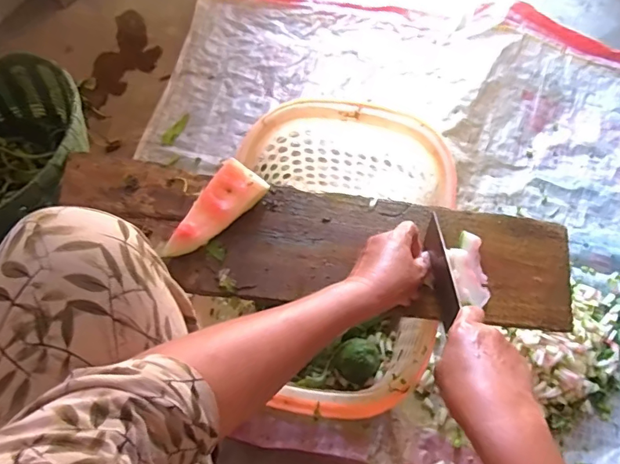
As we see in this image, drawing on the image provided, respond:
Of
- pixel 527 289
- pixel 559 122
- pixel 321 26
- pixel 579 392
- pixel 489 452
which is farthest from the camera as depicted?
pixel 321 26

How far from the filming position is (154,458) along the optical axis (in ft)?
0.89

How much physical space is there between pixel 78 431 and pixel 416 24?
39.36 inches

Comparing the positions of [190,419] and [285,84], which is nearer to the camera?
[190,419]

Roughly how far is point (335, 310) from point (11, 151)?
627 millimetres

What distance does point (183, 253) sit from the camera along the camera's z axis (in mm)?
545

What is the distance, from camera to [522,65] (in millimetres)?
904

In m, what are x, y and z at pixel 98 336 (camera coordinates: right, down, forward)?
(-0.138, 0.069, 0.314)

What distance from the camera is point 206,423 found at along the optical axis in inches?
11.66

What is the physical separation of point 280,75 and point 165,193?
1.557 feet

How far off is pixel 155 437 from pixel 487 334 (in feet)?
0.88

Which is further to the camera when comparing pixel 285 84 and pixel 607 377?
pixel 285 84

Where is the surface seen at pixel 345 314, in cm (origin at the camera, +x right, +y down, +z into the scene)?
(3.1, 7.1, 39.7)

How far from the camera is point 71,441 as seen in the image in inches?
9.48

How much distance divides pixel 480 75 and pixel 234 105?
19.18 inches

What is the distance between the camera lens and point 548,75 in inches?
35.82

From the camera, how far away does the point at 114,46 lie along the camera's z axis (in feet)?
3.48

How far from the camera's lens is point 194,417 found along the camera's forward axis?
0.950ft

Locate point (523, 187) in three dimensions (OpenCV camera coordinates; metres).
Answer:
(0.396, -0.082, 0.839)

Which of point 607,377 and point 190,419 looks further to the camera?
point 607,377

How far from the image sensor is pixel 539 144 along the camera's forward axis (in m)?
0.88

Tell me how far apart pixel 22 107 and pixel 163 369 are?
2.287ft

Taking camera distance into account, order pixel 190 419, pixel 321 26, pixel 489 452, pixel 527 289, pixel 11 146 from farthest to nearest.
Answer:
pixel 321 26 > pixel 11 146 > pixel 527 289 > pixel 489 452 > pixel 190 419
